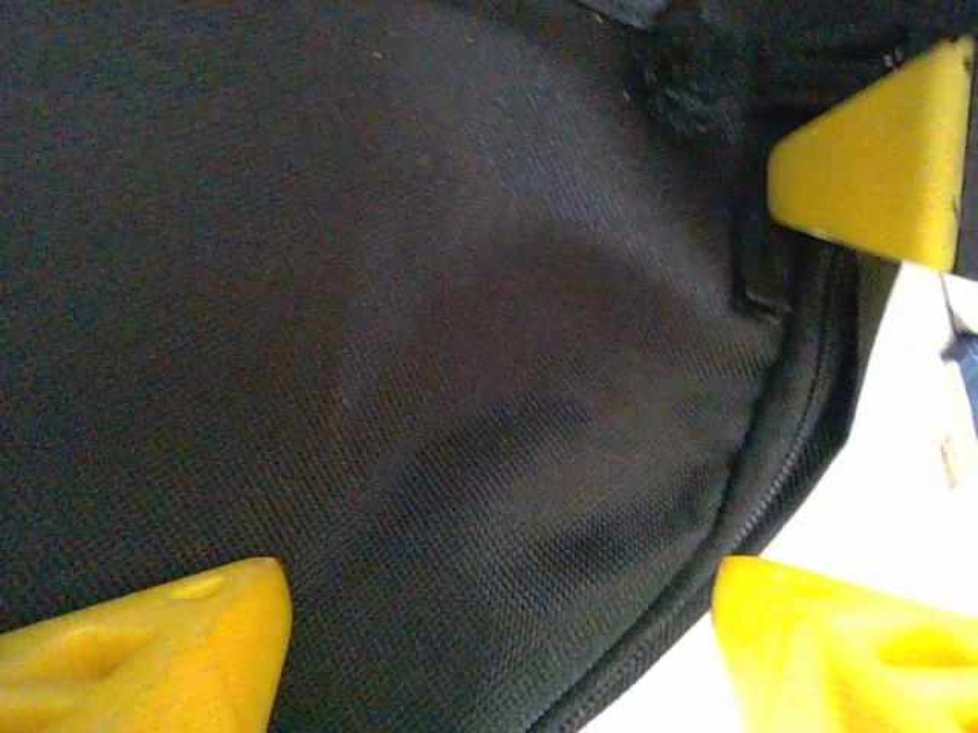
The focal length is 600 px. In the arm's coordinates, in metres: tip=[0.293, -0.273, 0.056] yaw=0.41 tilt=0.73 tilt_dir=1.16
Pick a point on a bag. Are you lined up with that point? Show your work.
Bag: at (372, 309)
Where the gripper would land if lowered straight down: (465, 571)
Error right in the image ≈ -0.011 m
Error up in the image ≈ 0.045 m
Image right, in the arm's axes = (cos(yaw), sin(yaw)) = (cos(0.41), sin(0.41)) = (0.917, 0.399)
Image up, in the arm's axes = (-sin(yaw), cos(yaw)) = (-0.399, 0.917)
Move = error right × image right + error up × image up = -0.011 × (0.917, 0.399) + 0.045 × (-0.399, 0.917) = (-0.028, 0.037) m
Target = tip + move = (0.293, -0.273) + (-0.028, 0.037) = (0.265, -0.236) m
Length of the move = √((-0.028)² + 0.037²) = 0.046 m
Lined up (within 0.02 m)? 0.046 ≥ 0.02, so no
